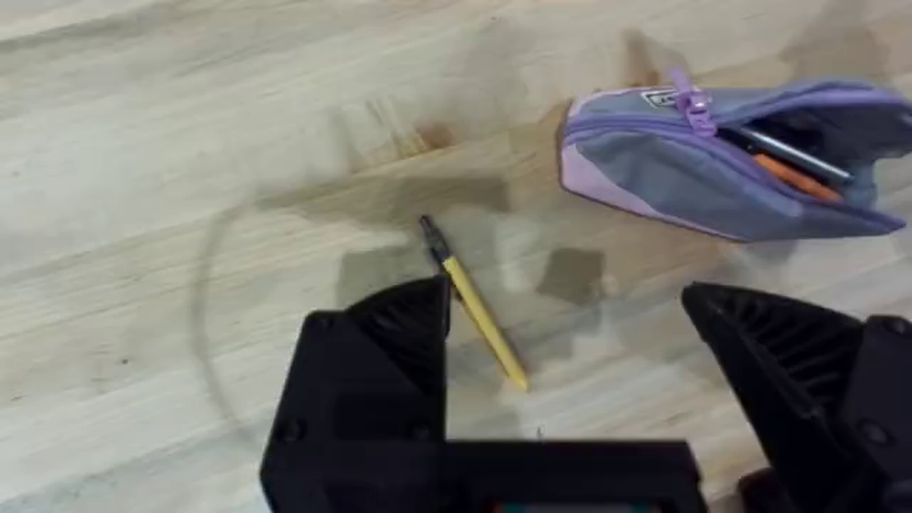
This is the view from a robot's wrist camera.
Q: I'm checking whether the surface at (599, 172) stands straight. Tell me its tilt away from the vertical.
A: 21°
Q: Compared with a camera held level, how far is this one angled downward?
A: 81°
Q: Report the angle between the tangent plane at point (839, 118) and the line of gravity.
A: 3°
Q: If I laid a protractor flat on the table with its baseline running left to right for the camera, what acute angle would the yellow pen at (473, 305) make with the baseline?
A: 59°
